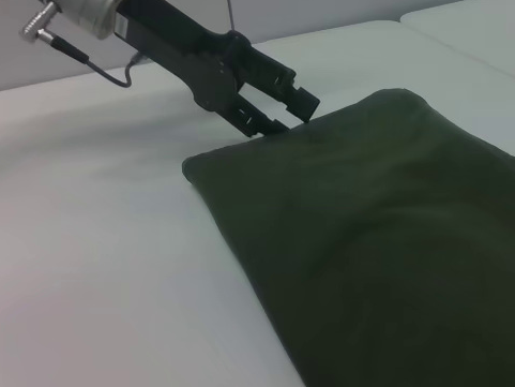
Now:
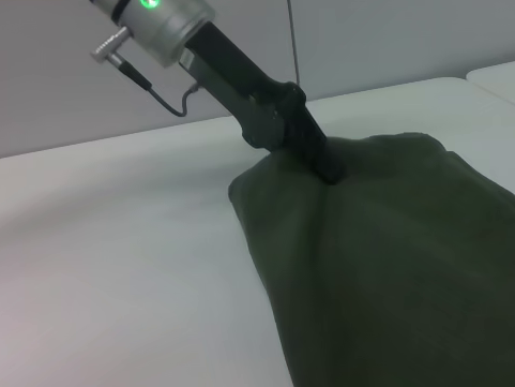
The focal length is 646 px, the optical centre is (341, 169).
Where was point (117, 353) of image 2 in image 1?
[55, 281]
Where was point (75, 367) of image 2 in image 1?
[13, 295]
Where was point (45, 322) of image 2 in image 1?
out of view
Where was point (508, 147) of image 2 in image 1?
[438, 82]
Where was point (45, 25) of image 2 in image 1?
out of view
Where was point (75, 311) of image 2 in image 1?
[11, 246]
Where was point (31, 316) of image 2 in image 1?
out of view
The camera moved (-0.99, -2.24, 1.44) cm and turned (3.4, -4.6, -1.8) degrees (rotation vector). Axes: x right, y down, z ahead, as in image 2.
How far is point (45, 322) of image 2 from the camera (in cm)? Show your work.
In image 1: out of view, so can't triangulate
Estimated depth ≈ 42.0 cm
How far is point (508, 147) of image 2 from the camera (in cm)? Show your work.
In image 1: (438, 82)
Lens distortion: small
With the camera's turn undone = (438, 82) rotated by (-3.4, 4.6, 1.8) degrees = (493, 124)
Parallax in y = 124 - 147 = -23 px
Pixels from centre = 124 - 169 = -45 px
Depth = (focal length * move down - pixels from centre * move ahead) / parallax = (646 * (-2.24) - (-45) * 1.44) / (-23) = (-1447.04 - (-64.8)) / (-23) = -1382.24 / (-23) = 60.1 cm
